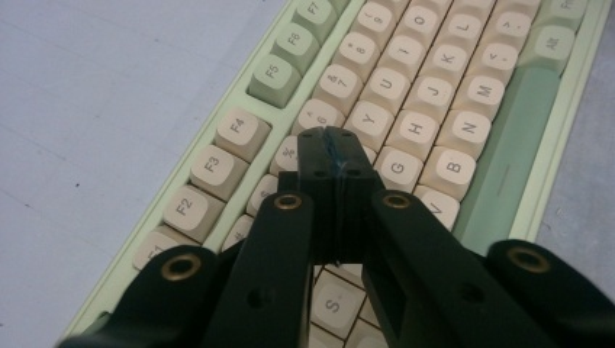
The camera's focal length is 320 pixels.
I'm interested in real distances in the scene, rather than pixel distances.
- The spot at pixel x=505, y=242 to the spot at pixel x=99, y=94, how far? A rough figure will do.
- ~22 centimeters
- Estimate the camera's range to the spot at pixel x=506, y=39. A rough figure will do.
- 14 centimeters, roughly.
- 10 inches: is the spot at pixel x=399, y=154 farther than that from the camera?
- nope
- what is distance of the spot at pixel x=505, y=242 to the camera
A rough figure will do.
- That's 7 centimeters.
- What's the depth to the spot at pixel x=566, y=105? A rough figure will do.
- It's 13 centimeters away.
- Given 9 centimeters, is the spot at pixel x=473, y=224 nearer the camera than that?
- nope
